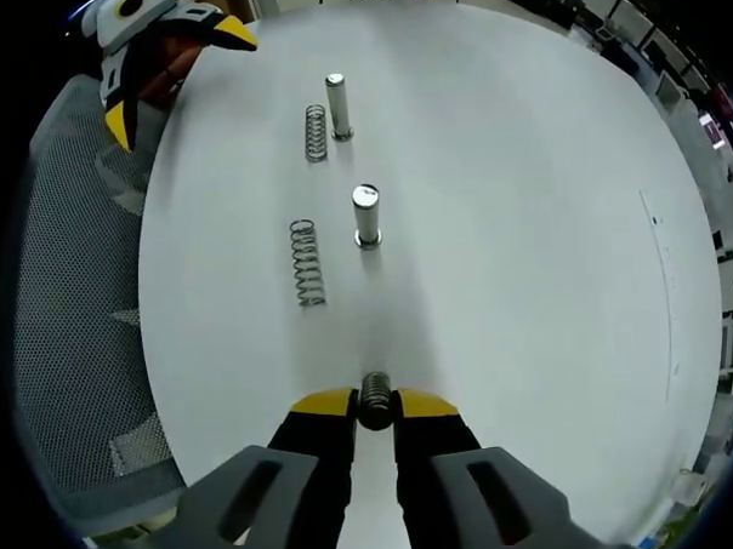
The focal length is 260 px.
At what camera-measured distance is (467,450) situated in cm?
5.8

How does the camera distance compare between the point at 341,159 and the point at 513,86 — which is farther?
the point at 513,86

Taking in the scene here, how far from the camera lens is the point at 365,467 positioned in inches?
5.18

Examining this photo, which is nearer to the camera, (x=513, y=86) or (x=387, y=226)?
(x=387, y=226)

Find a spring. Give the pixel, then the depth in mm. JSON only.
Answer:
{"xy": [375, 392], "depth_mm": 116}

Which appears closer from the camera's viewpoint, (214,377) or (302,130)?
(214,377)

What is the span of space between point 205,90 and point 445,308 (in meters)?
0.343

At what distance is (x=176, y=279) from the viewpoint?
0.516 feet

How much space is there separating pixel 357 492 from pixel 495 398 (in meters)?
0.114

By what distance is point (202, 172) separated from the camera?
0.570 feet

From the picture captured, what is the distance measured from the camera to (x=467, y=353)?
0.475 feet

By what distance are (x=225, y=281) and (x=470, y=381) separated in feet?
0.568

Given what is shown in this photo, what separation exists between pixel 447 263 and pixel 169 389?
227 mm

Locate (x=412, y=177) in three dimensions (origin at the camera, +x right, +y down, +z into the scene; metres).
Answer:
(0.031, -0.067, 0.167)

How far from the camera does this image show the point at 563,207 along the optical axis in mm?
162

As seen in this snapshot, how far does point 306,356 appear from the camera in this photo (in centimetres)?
14.6

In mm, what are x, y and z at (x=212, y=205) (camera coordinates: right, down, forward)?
(-118, -54, 167)

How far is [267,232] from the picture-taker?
0.530 ft
